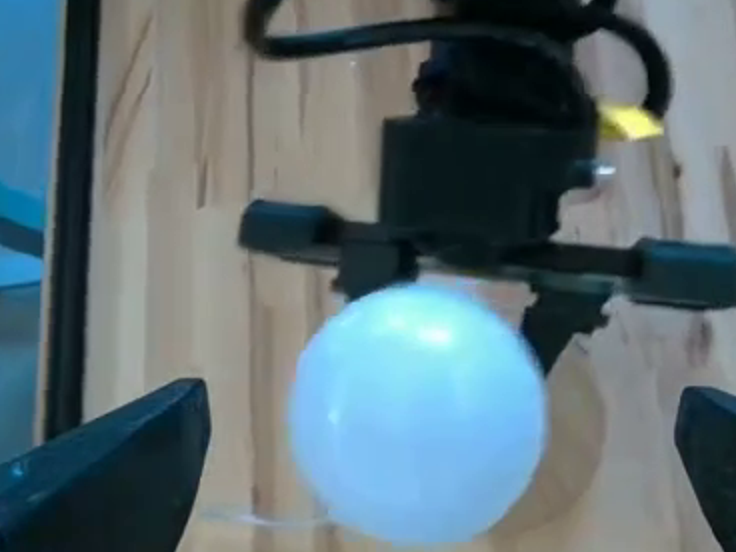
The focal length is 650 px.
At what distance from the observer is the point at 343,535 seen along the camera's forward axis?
427 mm

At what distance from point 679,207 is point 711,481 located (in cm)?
37.1

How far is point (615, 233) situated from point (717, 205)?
2.58 inches

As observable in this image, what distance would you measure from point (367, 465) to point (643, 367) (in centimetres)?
31.4

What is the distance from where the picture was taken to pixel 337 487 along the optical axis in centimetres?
15.0

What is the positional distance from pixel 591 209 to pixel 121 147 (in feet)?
1.228

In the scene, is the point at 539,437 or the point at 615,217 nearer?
the point at 539,437

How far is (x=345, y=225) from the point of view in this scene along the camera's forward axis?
25.7 cm

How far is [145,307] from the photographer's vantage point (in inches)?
19.74

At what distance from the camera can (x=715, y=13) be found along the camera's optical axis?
450 mm

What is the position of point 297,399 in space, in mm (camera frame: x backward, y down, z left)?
(-156, 30, 17)

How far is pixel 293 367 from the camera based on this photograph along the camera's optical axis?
0.464 metres

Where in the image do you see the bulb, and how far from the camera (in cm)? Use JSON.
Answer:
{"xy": [419, 411], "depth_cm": 14.0}

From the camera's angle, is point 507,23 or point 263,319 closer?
point 507,23

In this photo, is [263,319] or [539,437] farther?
[263,319]

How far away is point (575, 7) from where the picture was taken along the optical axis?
18.5cm

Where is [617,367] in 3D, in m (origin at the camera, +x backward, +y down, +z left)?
(-0.410, 0.058, -0.158)

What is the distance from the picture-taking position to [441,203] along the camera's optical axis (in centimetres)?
19.5
